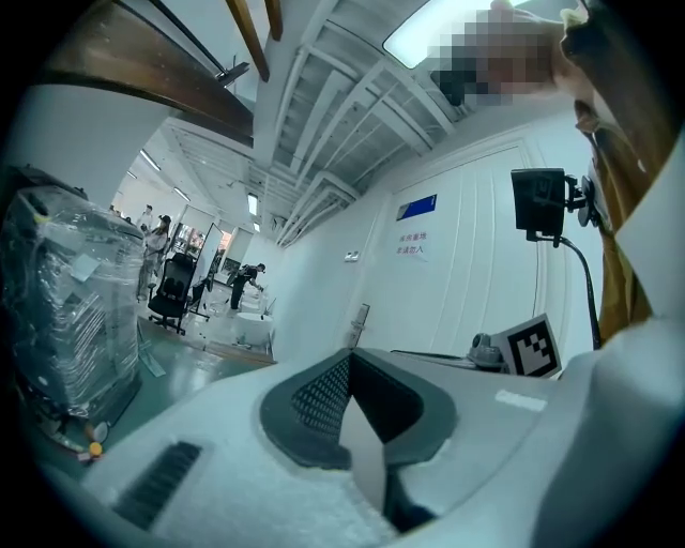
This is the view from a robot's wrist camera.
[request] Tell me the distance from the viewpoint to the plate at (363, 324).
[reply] About 0.95 m.
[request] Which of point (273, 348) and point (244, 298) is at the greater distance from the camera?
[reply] Point (244, 298) sits farther back.
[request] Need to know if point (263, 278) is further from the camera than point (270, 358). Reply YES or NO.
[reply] YES
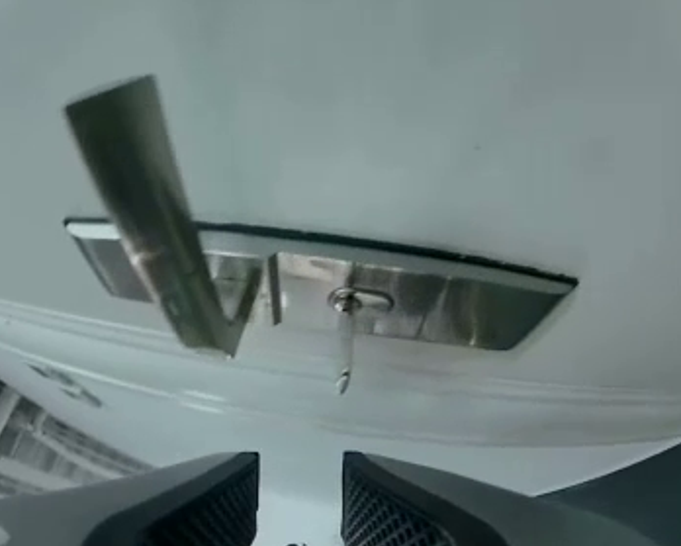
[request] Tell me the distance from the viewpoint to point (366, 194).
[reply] About 0.15 m.
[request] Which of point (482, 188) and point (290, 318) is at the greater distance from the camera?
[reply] Point (290, 318) sits farther back.
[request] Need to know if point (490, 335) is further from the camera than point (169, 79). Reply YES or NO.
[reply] YES
